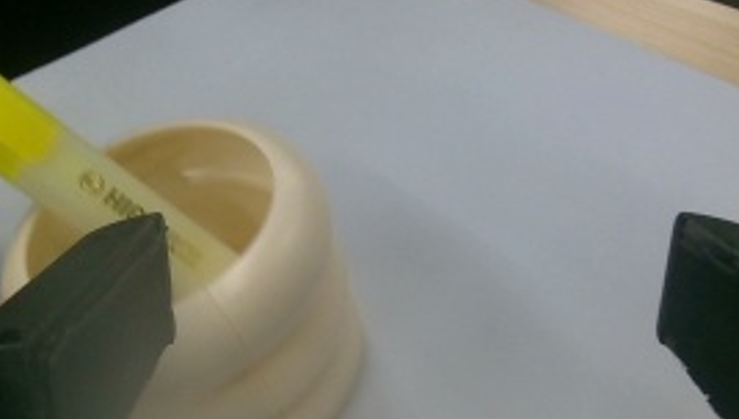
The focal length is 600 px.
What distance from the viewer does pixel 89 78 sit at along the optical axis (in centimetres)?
43.1

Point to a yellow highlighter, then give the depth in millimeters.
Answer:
(39,155), 182 millimeters

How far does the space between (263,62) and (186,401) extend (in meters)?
0.28

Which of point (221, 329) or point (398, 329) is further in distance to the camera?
point (398, 329)

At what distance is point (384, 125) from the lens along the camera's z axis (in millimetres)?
342

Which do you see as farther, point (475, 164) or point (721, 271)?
point (475, 164)

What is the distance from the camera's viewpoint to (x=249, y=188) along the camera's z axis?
22.8cm

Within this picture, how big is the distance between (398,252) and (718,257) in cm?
20.3

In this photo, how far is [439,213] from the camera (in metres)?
0.29

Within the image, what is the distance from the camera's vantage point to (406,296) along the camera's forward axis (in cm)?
26.5

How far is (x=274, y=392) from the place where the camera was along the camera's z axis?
187 millimetres

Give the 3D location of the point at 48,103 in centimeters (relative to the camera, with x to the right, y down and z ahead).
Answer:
(-22.6, -7.5, 41.7)

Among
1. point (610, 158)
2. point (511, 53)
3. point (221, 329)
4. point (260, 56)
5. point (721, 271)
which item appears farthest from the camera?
point (260, 56)

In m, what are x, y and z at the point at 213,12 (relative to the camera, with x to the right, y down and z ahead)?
(-0.123, -0.156, 0.469)

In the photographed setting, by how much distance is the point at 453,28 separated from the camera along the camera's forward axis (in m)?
0.40

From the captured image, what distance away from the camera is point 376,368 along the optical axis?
24.4 centimetres

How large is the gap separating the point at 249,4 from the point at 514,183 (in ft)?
0.92

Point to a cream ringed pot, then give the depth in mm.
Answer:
(221, 315), 159 mm

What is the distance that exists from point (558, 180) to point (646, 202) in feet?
0.13
